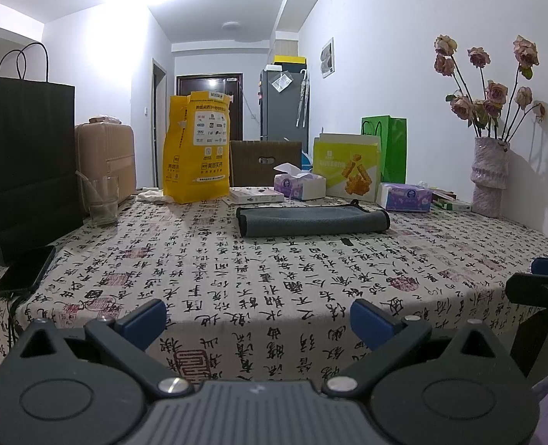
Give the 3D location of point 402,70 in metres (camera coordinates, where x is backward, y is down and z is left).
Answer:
(-1.296, -0.825, -0.704)

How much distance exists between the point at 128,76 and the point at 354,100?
228.1cm

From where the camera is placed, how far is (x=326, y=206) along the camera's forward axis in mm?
702

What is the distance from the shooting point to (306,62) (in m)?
3.228

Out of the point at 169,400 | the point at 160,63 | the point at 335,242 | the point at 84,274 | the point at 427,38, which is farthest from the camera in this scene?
the point at 160,63

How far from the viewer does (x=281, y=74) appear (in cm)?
316.9

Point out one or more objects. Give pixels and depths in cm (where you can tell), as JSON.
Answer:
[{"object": "black paper bag", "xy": [17, 166], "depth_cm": 33.9}, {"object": "grey towel", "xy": [313, 220], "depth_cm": 51.9}, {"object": "yellow bag", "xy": [197, 147], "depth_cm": 73.0}, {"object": "table", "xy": [261, 282], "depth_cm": 34.7}, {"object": "glass", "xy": [102, 201]}, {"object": "snack box", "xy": [347, 166], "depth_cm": 84.2}]

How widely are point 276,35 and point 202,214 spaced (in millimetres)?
3946

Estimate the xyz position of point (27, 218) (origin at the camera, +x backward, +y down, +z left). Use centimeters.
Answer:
(-37.4, -1.2, 43.7)

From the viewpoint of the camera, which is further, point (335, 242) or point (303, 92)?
point (303, 92)

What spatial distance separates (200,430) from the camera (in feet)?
0.130

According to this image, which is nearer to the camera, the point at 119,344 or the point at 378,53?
the point at 119,344

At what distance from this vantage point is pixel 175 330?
25.9cm

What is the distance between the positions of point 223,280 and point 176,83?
5.250m

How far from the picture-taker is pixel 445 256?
42.6 centimetres

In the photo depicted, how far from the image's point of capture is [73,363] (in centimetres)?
5.1

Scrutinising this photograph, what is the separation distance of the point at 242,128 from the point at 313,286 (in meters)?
5.007

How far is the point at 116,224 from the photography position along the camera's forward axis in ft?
1.857
